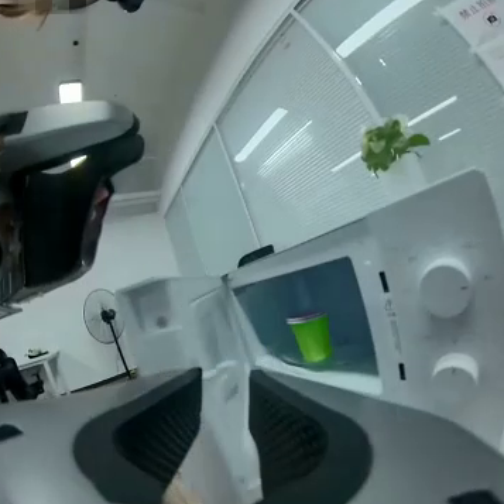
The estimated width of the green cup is 2.3 inches.
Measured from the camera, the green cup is 13.1 inches away.
